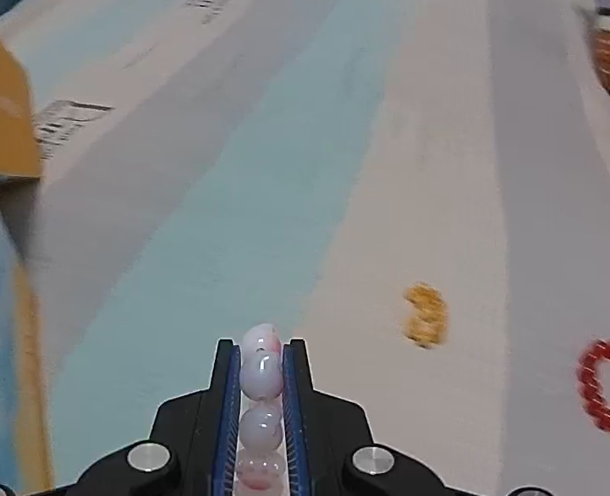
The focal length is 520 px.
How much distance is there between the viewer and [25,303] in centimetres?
33.9

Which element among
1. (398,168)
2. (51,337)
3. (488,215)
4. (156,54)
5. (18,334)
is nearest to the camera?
(18,334)

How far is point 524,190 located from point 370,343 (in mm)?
268

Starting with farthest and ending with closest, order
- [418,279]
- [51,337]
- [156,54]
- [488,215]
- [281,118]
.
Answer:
[156,54]
[281,118]
[488,215]
[418,279]
[51,337]

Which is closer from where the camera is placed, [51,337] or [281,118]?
[51,337]

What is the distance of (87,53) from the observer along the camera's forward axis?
762mm

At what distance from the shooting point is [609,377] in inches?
13.28

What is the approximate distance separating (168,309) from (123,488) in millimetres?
321

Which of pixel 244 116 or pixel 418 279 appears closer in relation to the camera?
pixel 418 279

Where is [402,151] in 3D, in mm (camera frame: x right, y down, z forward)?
(107, -104, 557)

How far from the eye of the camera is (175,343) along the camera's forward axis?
13.98 inches

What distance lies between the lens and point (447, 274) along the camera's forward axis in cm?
41.7

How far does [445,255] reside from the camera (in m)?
0.434

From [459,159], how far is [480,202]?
77mm

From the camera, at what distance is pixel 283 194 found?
0.492 m

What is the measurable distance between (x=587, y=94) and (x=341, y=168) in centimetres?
46.7

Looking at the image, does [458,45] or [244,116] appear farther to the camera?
[458,45]

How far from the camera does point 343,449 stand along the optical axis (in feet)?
0.271

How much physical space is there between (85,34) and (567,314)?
2.836 ft

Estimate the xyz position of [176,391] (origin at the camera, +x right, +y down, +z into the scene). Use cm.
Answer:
(-8.4, 9.5, 32.7)

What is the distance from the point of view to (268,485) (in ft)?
0.372

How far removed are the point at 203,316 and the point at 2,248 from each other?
153 millimetres

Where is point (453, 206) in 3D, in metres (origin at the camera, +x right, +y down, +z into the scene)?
(0.144, -0.040, 0.487)
